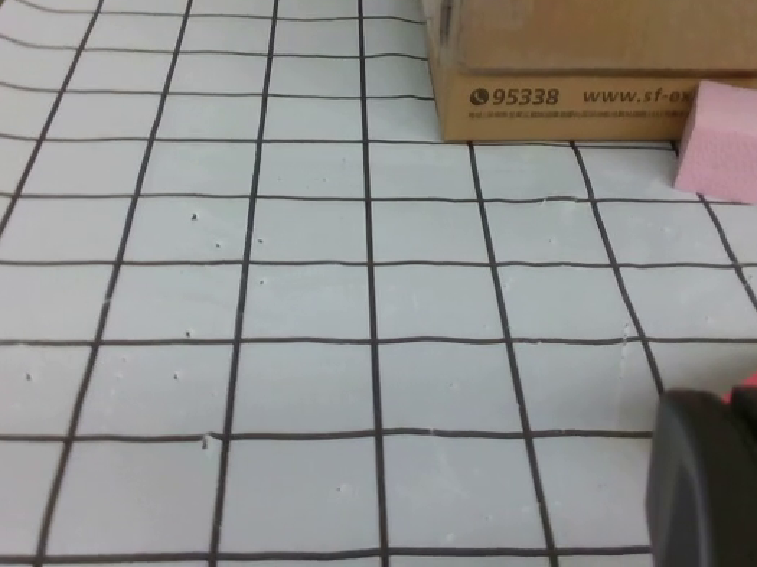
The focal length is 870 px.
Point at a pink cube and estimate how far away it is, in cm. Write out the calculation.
Location: (734, 140)
Opposite edges: (722, 197), (744, 89)
Size in the image = √((744 − 722)² + (197 − 89)²) = 110 px
Actual size ≈ 4.8 cm
Depth = focal length × actual size ÷ size in the image = 870 × 4.8 ÷ 110 = 38.0 cm
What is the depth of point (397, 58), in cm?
46.0
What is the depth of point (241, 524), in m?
0.25
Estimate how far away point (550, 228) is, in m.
0.36
